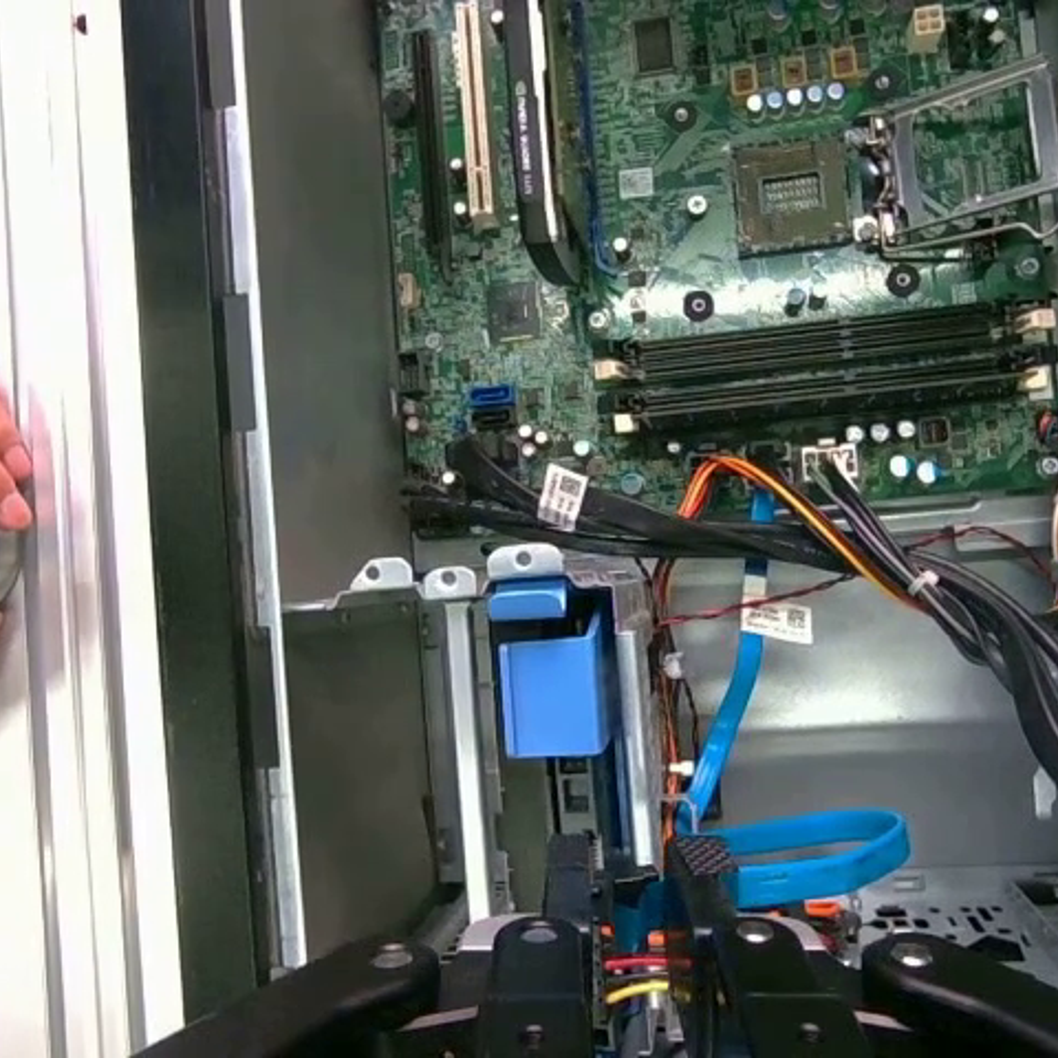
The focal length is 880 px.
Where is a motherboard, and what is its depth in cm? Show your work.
Pixel: (664, 263)
Opposite edges: (395, 253), (1048, 253)
Apparent size = 1048 − 395 = 653 px
True size ≈ 24.7 cm
Depth = focal length × true size ÷ apparent size = 880 × 24.7 ÷ 653 = 33.3 cm
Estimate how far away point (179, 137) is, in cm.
19.7
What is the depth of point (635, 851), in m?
0.203
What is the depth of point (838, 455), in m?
0.298
